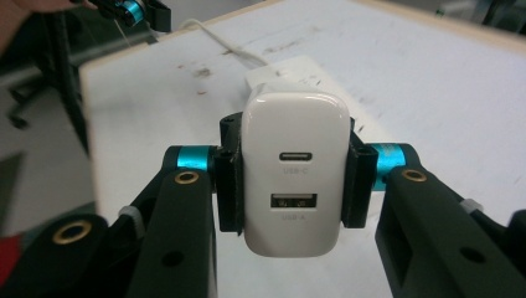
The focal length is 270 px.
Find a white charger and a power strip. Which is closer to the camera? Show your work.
White charger: at (294, 122), depth ~ 8.5 cm
Power strip: at (298, 70), depth ~ 32.1 cm
Compare the depths: 8.5 < 32.1
Closer to the camera: white charger
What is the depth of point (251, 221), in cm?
9.4
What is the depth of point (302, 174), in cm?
8.9
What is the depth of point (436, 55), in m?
0.355
